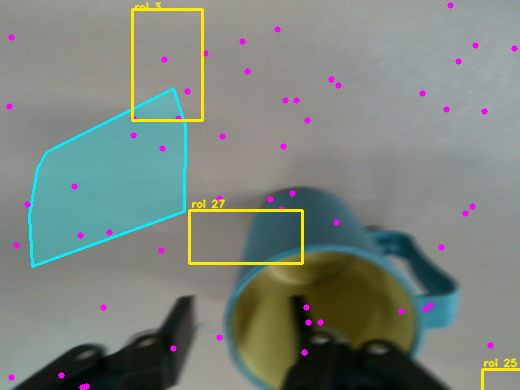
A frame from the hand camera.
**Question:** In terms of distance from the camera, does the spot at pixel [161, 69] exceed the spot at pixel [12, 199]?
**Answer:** No.

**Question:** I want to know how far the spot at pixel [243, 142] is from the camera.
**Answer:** 21 centimetres.

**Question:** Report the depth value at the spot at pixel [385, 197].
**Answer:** 21 centimetres.

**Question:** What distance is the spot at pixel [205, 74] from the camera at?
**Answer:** 20 centimetres.

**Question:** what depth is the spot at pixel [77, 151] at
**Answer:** 21 centimetres.

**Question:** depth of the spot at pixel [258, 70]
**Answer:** 19 centimetres.

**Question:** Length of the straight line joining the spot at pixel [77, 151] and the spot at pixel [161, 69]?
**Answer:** 8 centimetres.

